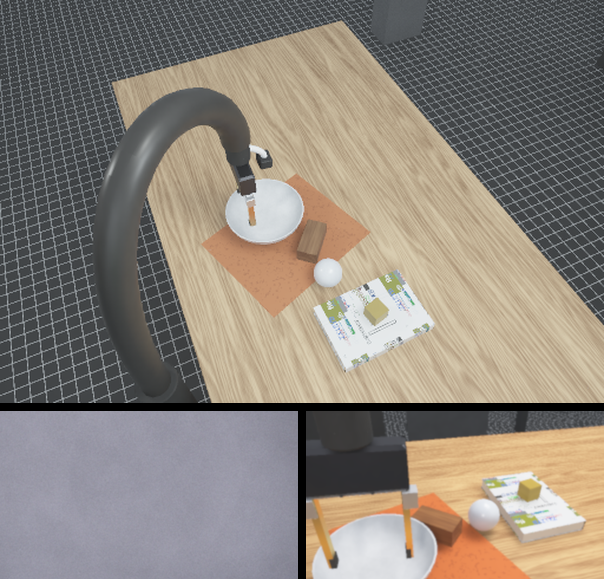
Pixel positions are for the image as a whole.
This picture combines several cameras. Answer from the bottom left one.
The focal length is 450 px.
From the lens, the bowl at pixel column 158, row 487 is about 207 millimeters away.
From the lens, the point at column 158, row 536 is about 209 millimeters away.
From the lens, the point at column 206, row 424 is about 204 millimeters away.
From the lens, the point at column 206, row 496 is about 208 millimeters away.
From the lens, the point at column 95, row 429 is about 203 millimeters away.
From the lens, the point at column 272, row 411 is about 199 millimeters away.
